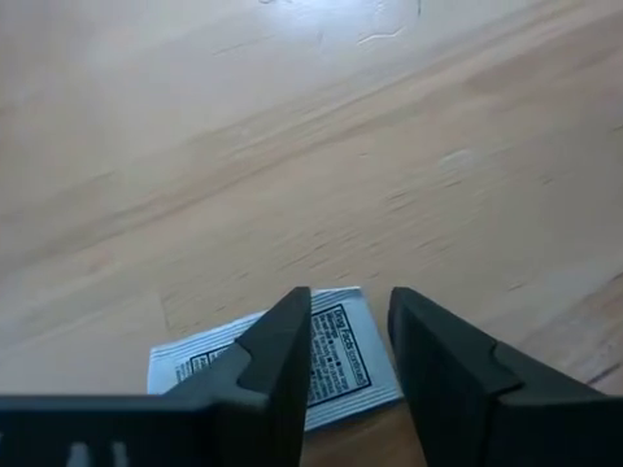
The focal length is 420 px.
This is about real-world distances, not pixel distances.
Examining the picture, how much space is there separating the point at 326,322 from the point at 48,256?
80 millimetres

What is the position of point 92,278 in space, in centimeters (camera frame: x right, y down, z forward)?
(-5.9, 1.2, 11.3)

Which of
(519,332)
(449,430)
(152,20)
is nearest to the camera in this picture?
(449,430)

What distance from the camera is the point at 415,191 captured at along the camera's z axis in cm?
10.8

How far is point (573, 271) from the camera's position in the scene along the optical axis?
9.5 cm

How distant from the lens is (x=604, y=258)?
9.5 centimetres

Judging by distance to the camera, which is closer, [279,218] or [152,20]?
[279,218]

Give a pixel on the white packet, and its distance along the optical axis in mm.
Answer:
[342, 357], 97 mm

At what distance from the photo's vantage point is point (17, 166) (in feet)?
0.424

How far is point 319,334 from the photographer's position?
100mm

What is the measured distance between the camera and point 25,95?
13.8 centimetres

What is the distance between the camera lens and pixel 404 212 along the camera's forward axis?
0.349ft

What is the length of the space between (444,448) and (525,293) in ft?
0.137

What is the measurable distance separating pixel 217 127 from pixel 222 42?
0.032m

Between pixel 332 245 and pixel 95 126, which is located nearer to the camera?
pixel 332 245

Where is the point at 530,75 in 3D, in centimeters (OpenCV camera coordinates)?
(6.0, -4.3, 11.4)

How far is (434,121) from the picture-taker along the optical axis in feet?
0.372

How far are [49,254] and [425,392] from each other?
0.105 m
